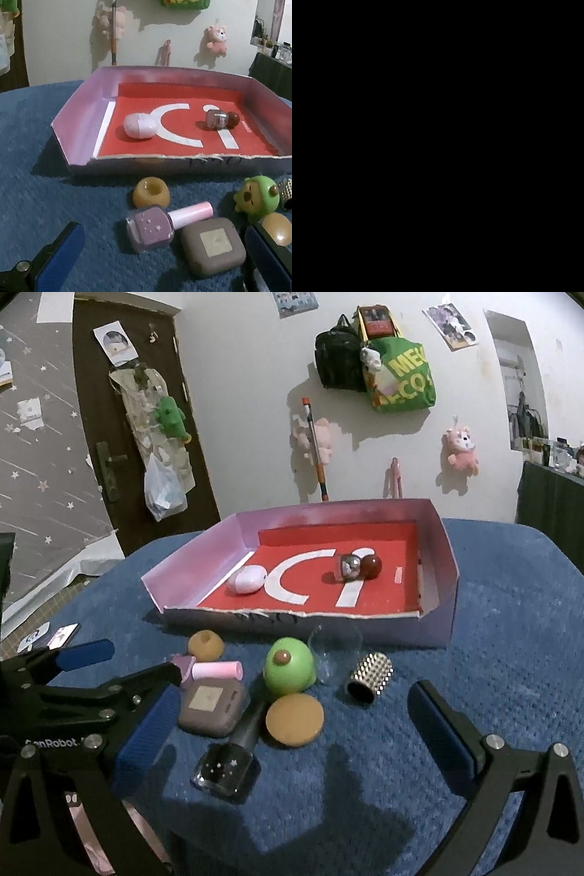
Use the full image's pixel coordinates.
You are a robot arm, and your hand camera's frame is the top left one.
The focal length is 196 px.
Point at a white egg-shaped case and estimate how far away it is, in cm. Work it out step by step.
Position in the image: (141, 126)
Endpoints: (123, 126), (158, 126)
Size in the image = 158 − 123 = 35 px
Actual size ≈ 4.4 cm
Depth = focal length × actual size / size in the image = 196 × 4.4 / 35 = 24.6 cm
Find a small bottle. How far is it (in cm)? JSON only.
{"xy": [218, 119], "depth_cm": 27.3}
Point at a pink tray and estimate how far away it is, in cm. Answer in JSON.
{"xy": [77, 116], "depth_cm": 20.9}
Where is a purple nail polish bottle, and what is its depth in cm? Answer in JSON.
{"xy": [152, 228], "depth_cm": 14.1}
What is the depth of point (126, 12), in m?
0.890
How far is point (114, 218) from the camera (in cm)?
16.3
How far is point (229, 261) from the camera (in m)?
0.124
